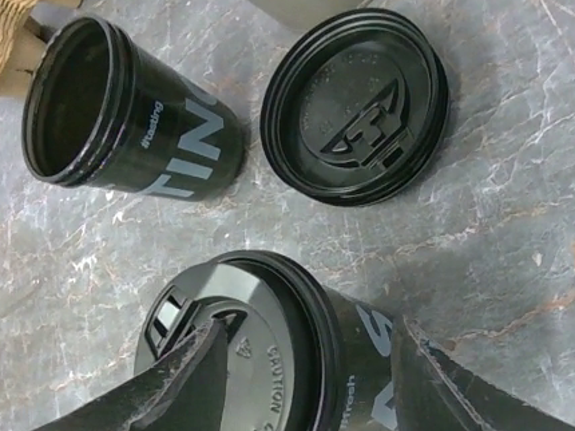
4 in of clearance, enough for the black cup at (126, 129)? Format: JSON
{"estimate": true}
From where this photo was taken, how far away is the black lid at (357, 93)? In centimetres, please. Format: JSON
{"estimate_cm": 28.0}
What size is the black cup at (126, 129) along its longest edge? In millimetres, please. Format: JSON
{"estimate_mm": 117}
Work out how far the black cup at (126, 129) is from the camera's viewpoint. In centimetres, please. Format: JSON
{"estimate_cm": 28.0}
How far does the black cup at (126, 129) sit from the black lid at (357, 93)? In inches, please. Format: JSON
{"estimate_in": 4.5}
